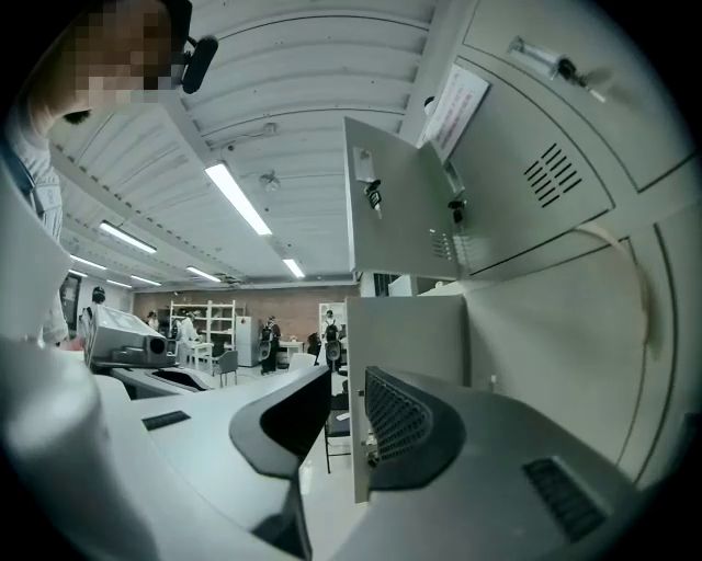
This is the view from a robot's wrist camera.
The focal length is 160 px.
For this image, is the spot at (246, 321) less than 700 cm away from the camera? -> yes
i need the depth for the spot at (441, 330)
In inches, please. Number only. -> 11.1
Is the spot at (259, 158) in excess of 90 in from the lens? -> no
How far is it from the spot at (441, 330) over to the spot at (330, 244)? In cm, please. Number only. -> 324.0
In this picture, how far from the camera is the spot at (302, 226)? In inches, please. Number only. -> 103.3
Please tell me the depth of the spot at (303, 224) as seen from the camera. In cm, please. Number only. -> 257.3
